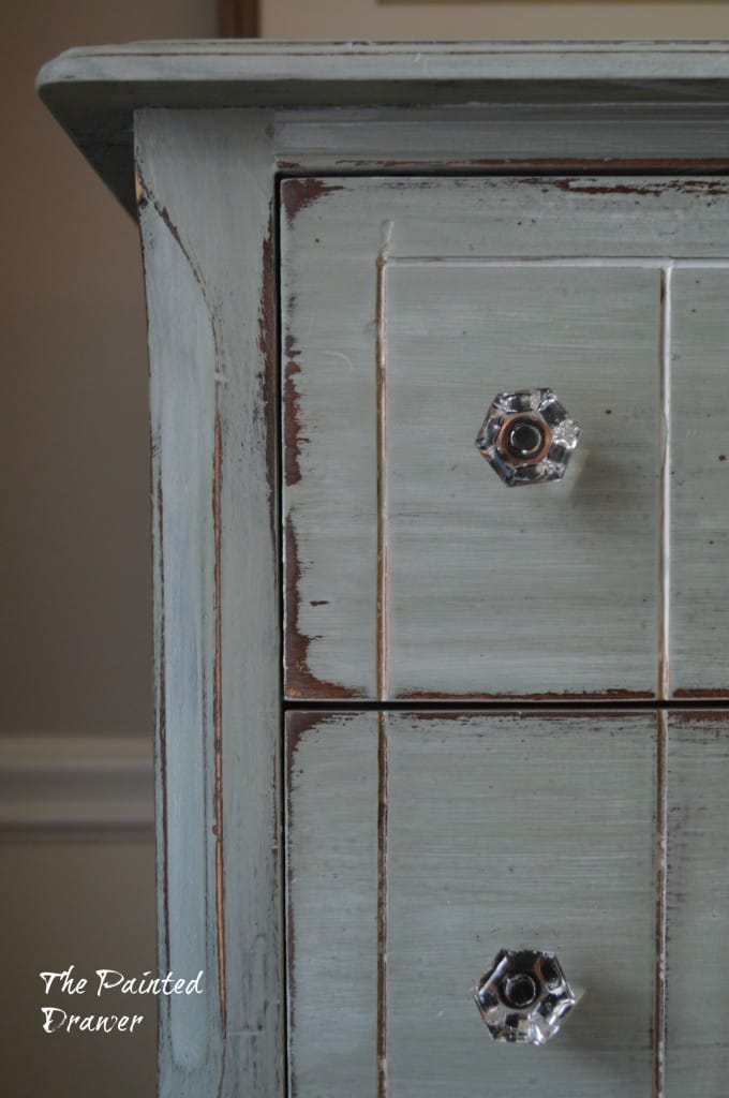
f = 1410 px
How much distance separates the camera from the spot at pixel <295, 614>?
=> 44.5 cm
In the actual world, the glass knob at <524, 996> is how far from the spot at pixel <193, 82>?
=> 29.8 cm
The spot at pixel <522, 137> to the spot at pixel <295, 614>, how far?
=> 16.5 cm
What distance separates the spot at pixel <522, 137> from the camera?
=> 44.2 cm
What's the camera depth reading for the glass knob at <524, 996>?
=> 44.1 cm
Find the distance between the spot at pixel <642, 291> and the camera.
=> 43.8 cm
